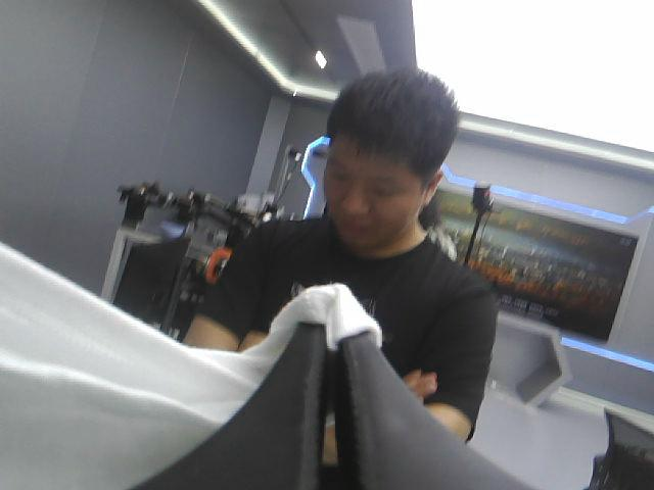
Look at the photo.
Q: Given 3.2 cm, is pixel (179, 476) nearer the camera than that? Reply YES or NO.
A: NO.
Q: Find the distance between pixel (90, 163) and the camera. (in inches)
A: Around 131.8 in.
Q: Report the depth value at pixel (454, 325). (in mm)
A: It's roughly 715 mm from the lens.
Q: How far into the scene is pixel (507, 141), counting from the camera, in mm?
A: I'd estimate 4542 mm.
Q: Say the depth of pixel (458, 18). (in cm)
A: Pixel (458, 18) sits about 289.4 cm away.
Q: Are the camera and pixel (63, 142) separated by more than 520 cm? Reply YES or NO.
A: NO.
